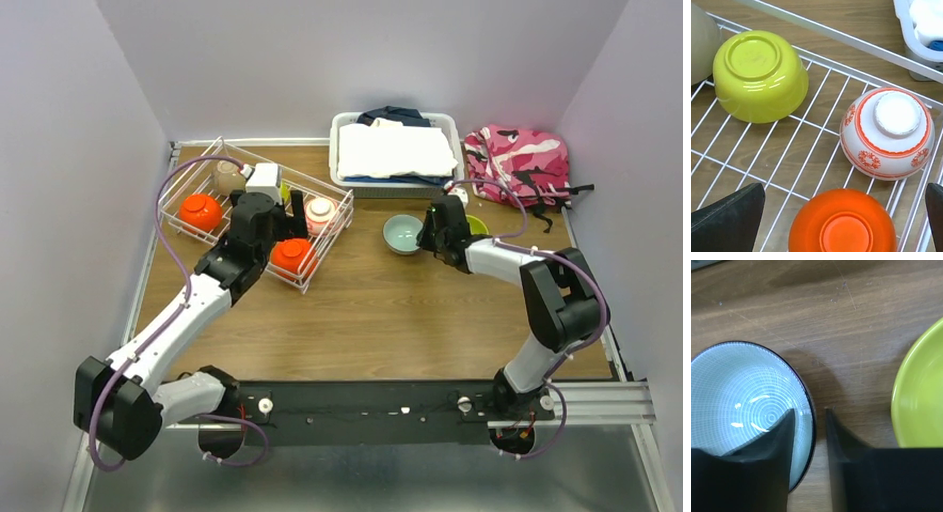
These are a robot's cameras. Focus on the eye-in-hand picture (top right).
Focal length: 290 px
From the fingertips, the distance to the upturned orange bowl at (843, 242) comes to 11.7 centimeters.
